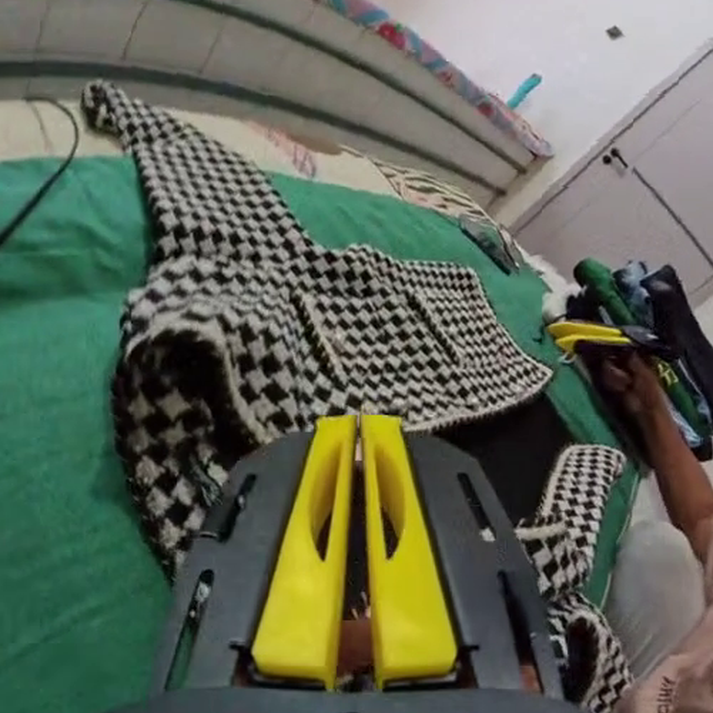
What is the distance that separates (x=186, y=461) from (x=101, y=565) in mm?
81

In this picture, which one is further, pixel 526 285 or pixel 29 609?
pixel 526 285

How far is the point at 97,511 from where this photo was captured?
193 mm

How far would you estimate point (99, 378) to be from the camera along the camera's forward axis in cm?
24.7

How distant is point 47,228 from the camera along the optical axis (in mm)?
280

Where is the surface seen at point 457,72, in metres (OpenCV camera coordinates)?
(0.377, -1.132, 1.360)

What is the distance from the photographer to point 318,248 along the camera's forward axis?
0.446 m

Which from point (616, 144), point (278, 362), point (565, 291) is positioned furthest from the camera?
point (616, 144)

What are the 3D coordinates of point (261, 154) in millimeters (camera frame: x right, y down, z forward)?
(-153, -333, 614)

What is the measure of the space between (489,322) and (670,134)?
7.516ft

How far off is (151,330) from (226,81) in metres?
1.123

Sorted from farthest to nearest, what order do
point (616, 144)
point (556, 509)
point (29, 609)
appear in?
point (616, 144) > point (556, 509) > point (29, 609)

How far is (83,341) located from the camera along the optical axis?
0.259m

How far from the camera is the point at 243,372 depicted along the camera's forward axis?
26.3cm

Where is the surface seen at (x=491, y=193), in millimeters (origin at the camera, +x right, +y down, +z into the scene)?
(833, -1052, 2383)

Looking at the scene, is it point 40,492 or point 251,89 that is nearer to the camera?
point 40,492

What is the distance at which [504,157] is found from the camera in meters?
2.099

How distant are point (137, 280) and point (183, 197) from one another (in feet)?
0.370

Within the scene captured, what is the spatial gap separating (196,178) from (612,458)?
0.652m

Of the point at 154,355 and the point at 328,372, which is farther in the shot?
the point at 328,372

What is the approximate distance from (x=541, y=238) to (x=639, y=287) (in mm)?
1798

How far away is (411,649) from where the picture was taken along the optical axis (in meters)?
0.057

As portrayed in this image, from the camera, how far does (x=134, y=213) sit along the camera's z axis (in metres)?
0.351
